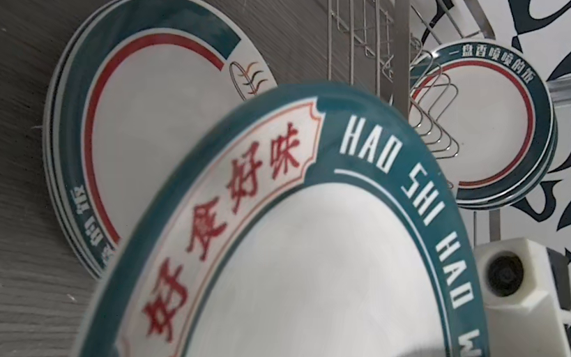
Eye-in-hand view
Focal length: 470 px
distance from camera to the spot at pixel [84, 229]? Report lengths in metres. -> 0.225
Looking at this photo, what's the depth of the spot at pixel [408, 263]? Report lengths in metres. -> 0.169
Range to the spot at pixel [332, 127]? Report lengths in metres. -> 0.125
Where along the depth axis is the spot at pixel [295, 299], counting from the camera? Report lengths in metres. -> 0.126
